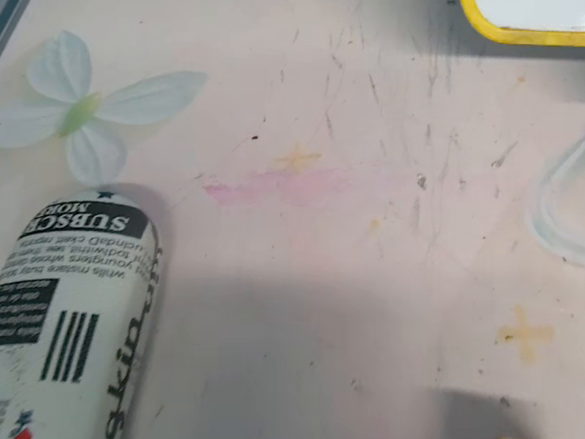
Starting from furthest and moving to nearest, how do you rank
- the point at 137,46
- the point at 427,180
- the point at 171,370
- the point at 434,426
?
the point at 137,46 → the point at 427,180 → the point at 171,370 → the point at 434,426

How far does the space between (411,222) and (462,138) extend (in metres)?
0.056

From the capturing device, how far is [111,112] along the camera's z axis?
285 millimetres

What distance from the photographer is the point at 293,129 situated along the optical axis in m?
0.262

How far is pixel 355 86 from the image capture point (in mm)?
271

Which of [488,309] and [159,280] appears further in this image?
[159,280]

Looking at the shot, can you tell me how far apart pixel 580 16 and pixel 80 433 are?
24.6cm

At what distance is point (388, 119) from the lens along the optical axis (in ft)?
0.845

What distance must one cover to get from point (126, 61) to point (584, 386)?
28.9cm

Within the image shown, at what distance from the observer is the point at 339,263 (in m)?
0.223

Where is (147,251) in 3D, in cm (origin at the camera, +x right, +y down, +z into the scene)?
(-5.9, 1.2, 21.5)

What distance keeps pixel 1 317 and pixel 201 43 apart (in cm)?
17.8

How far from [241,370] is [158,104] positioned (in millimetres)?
150

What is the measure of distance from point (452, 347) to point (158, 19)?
255 mm

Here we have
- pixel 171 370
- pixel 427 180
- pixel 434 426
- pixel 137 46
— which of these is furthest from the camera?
pixel 137 46

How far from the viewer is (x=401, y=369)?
19.7 cm

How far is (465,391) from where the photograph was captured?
189 millimetres

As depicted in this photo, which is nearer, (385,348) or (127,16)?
(385,348)

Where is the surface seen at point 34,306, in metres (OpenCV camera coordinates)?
(-0.092, 0.030, 0.196)

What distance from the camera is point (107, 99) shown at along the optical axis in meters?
0.290

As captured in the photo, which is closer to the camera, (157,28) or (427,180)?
(427,180)

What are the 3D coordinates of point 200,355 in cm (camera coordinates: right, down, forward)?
(-3.6, 5.3, 21.2)

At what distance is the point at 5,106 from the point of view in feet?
0.983
